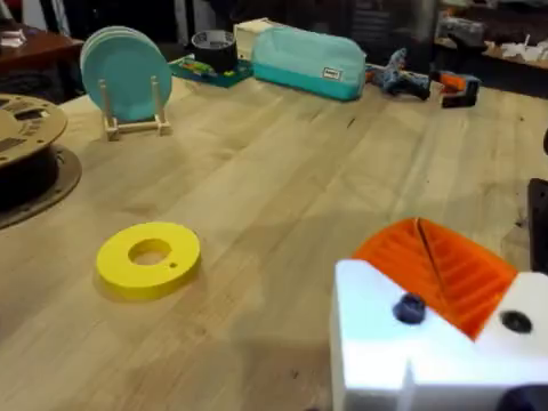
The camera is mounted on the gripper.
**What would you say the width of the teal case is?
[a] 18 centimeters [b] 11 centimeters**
[b]

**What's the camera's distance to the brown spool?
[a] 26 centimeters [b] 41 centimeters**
[b]

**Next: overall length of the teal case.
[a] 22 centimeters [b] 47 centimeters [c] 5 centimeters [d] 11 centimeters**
[a]

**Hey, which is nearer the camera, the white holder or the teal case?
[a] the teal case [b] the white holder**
[b]

